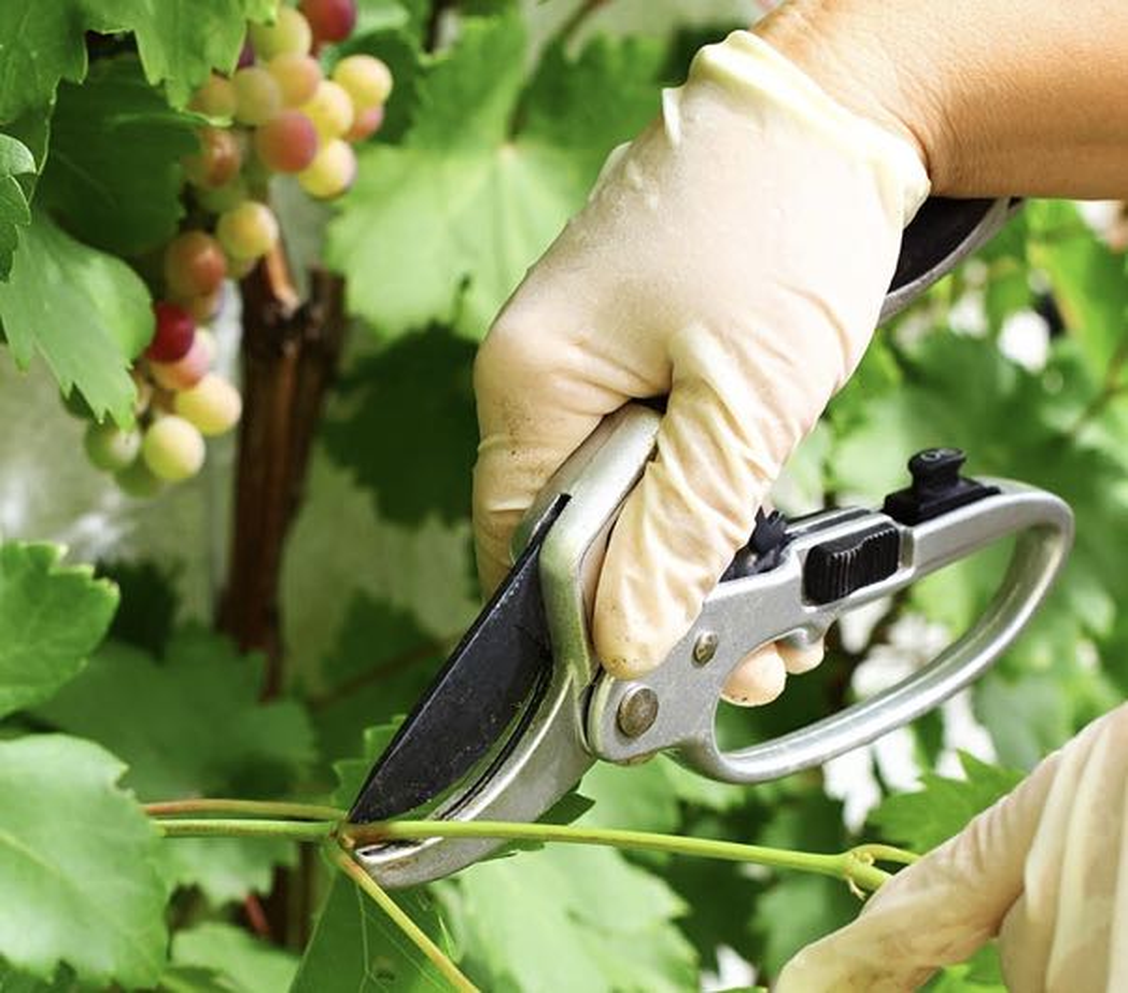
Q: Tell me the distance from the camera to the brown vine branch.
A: Depth: 95.6 centimetres.
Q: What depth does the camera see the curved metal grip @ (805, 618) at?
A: 70.7 centimetres from the camera.
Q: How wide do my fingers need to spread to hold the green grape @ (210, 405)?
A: 1.7 centimetres wide.
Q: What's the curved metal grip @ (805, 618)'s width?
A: Just about 5.6 centimetres.
